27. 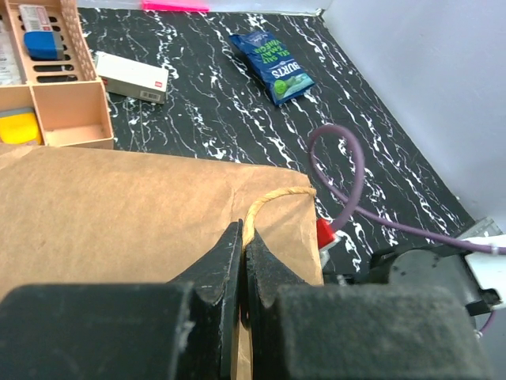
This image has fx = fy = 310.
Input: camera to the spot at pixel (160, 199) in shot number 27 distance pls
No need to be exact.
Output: 19 centimetres
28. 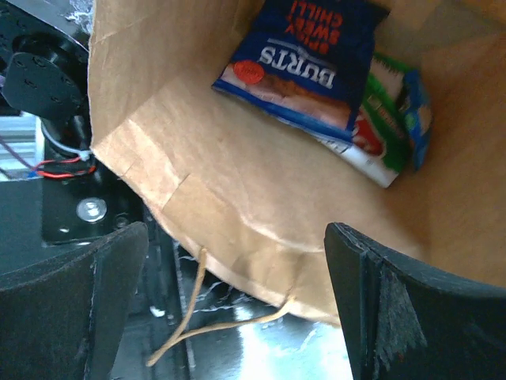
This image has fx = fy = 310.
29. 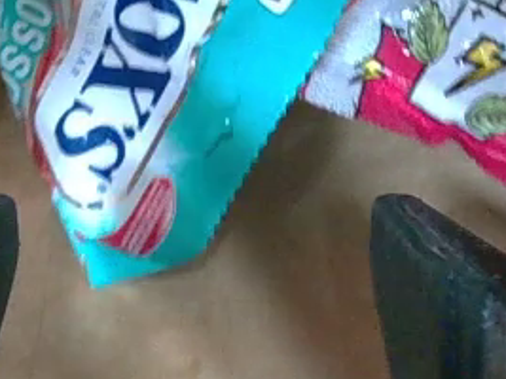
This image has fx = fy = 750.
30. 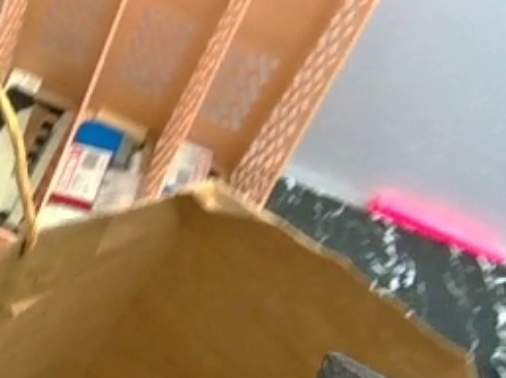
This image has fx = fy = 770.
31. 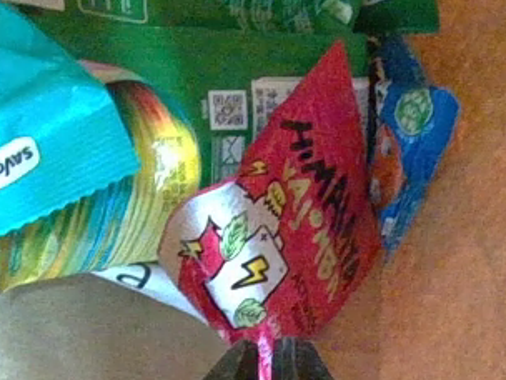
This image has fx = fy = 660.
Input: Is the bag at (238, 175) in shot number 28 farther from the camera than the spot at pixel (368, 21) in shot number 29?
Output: Yes
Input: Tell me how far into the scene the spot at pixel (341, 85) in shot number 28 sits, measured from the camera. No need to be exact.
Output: 31 centimetres
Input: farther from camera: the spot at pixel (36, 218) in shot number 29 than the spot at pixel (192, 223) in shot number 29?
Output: Yes
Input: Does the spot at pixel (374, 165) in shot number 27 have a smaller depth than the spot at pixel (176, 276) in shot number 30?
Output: No
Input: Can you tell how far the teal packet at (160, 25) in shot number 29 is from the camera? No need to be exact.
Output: 17 centimetres
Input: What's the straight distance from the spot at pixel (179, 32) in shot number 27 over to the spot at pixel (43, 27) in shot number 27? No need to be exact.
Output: 25 centimetres
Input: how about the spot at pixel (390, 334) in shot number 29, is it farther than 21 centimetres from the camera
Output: No
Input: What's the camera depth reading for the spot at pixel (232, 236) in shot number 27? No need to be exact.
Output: 12 centimetres
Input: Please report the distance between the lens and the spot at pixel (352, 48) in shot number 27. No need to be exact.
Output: 91 centimetres
